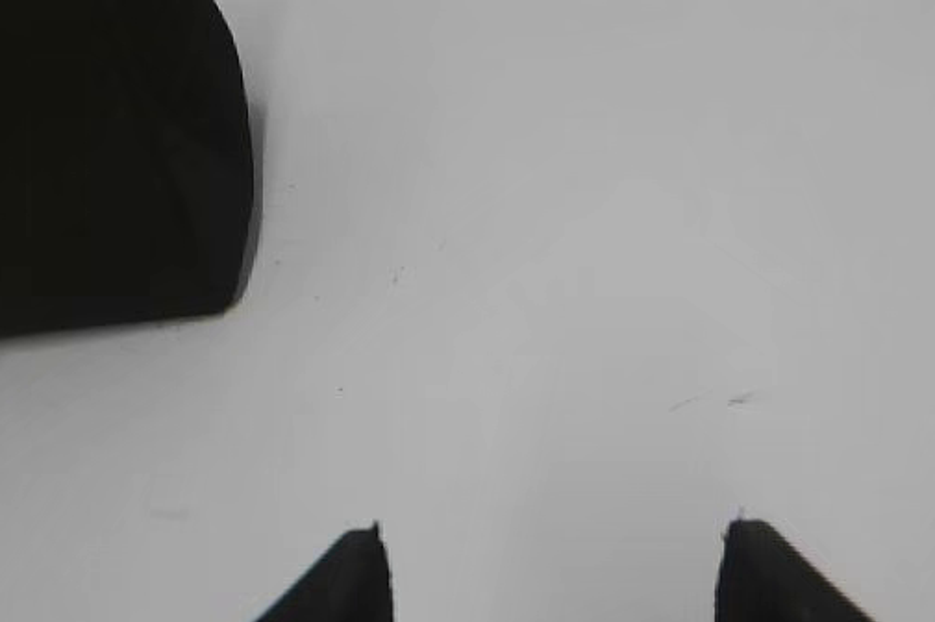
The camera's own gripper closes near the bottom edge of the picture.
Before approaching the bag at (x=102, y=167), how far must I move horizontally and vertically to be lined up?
left by 16.5 centimeters, up by 1.5 centimeters

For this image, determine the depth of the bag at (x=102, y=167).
about 34.0 centimeters

